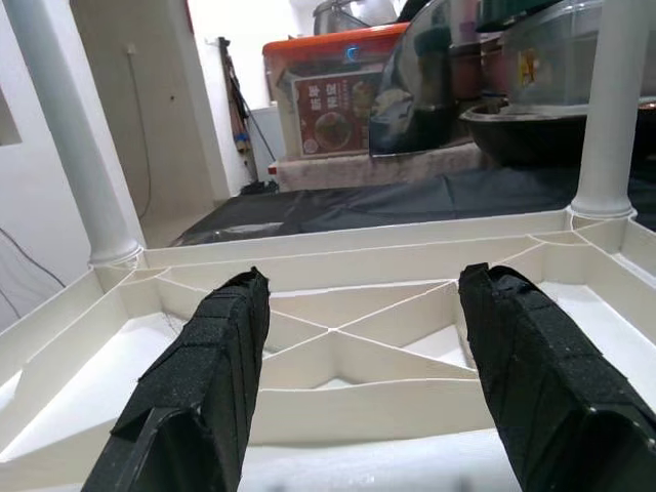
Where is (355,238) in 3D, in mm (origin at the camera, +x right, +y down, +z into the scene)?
(24, -6, 398)

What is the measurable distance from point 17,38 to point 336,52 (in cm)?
73.0

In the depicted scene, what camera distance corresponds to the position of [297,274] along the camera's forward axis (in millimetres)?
368

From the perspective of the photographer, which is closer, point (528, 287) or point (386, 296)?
point (528, 287)

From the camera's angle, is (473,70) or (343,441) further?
(473,70)

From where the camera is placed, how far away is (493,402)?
0.087 meters

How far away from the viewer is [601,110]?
34.5cm

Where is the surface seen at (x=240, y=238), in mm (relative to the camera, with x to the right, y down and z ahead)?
(-117, -8, 545)

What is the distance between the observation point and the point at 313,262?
14.44 inches

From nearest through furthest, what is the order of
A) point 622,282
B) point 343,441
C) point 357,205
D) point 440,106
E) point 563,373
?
point 563,373
point 343,441
point 622,282
point 357,205
point 440,106

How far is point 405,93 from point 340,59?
0.561 ft

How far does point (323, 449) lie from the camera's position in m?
0.192

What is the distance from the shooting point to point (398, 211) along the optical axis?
55.8cm

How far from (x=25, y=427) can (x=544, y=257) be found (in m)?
0.372

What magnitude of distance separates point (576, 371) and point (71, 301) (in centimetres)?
40.5

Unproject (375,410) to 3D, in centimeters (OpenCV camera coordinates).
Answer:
(2.1, 7.5, 18.9)

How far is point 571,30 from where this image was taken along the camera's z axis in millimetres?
577

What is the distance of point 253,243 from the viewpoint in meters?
0.412

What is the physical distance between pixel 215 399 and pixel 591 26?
0.687 meters

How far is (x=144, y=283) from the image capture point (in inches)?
14.62

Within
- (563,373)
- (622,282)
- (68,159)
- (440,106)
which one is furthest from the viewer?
(440,106)

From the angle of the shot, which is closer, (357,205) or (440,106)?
(357,205)

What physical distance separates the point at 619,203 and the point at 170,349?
400mm
